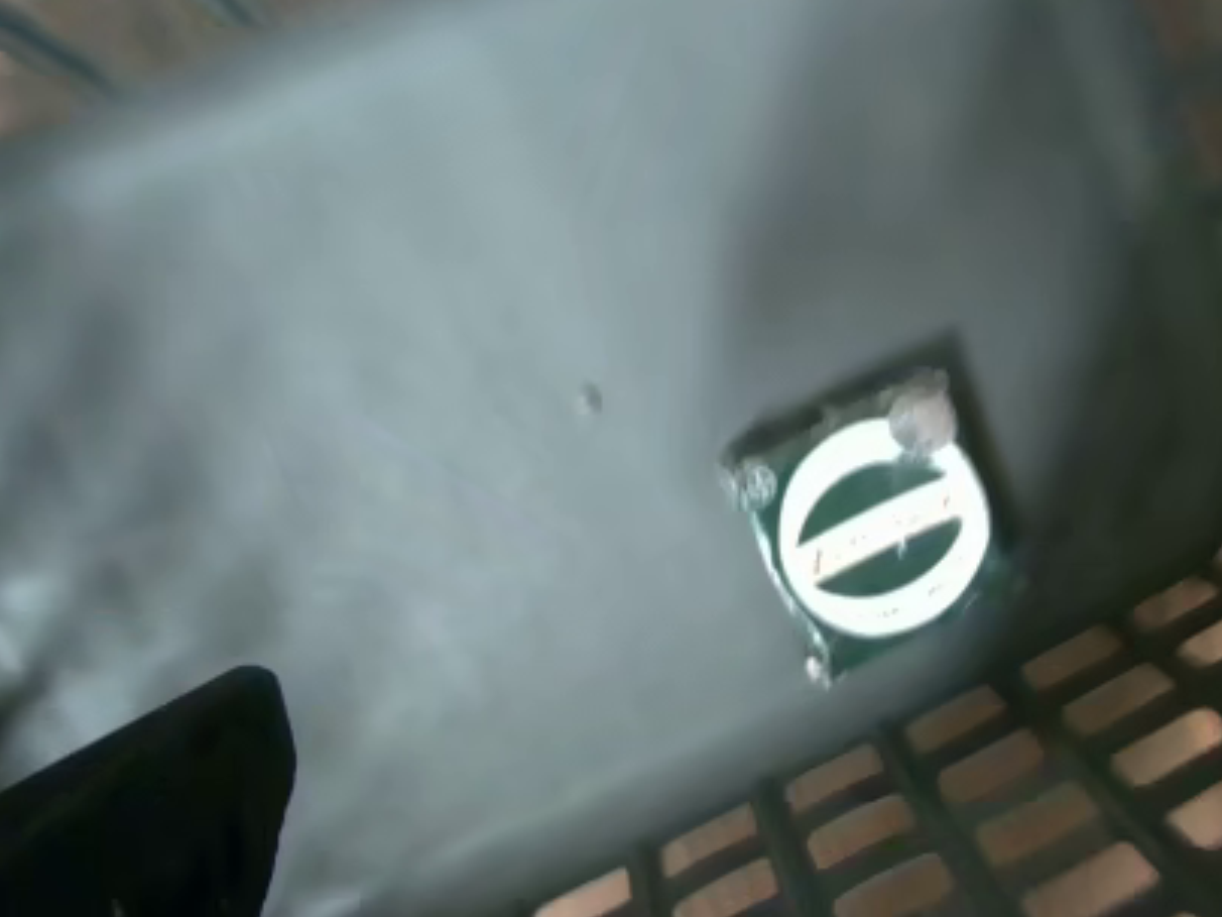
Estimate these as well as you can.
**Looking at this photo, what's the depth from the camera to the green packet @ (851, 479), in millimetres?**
Looks like 270 millimetres.

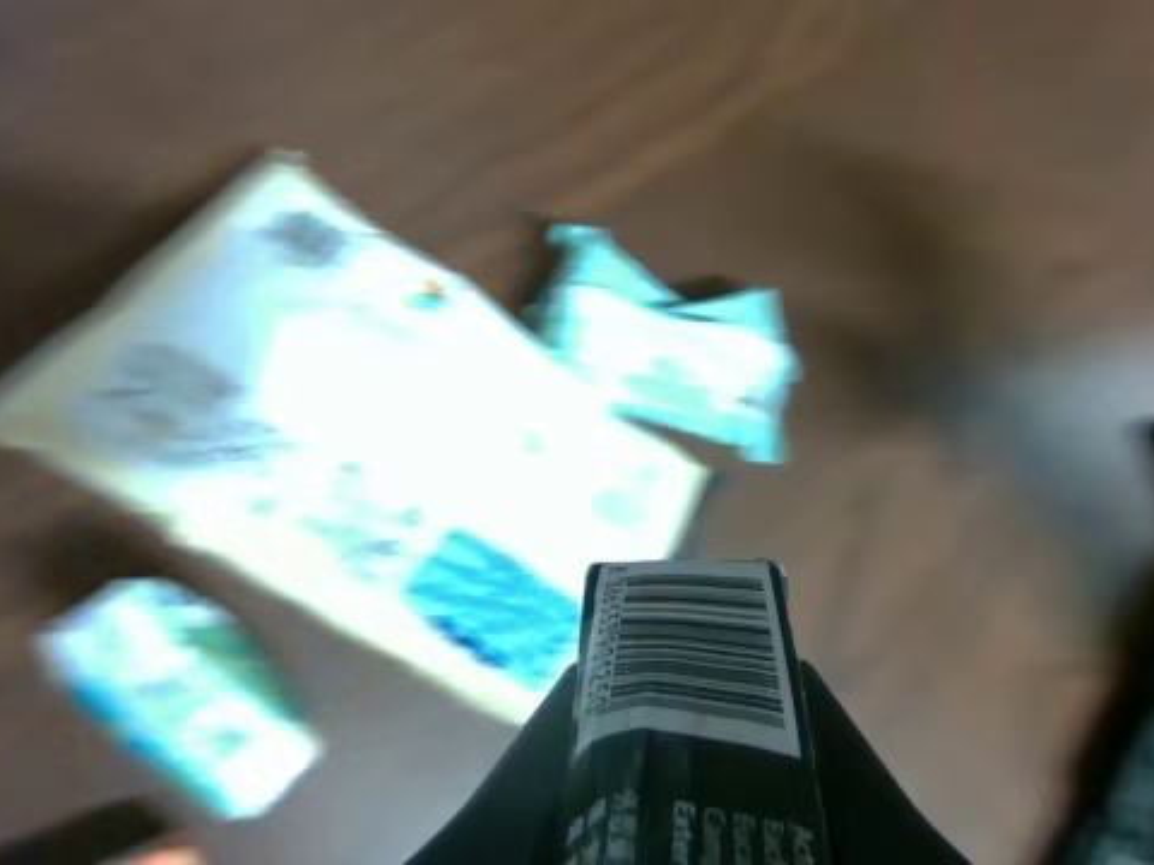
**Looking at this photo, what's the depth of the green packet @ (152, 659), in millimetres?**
Looks like 213 millimetres.

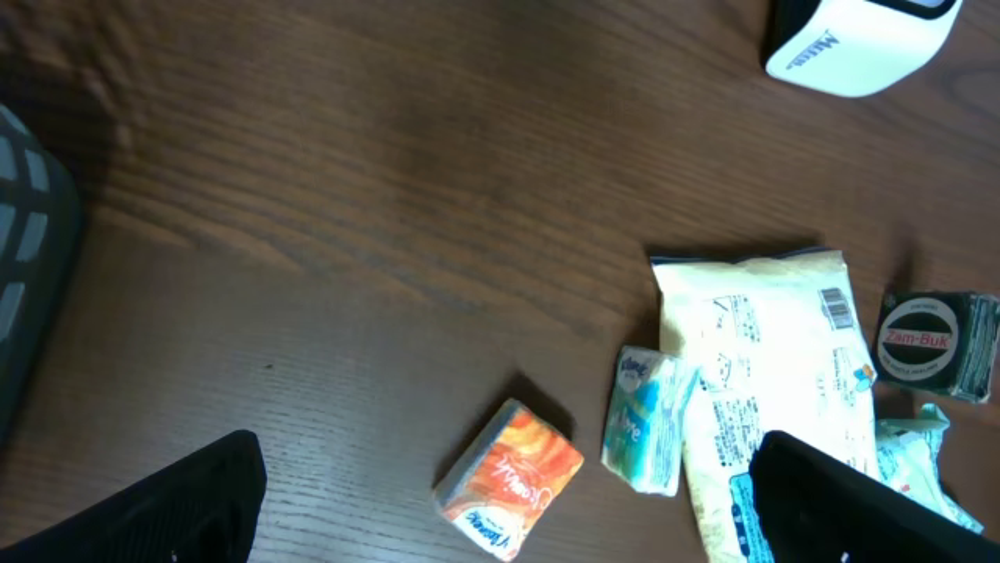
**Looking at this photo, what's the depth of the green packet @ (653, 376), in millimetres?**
Looks like 272 millimetres.

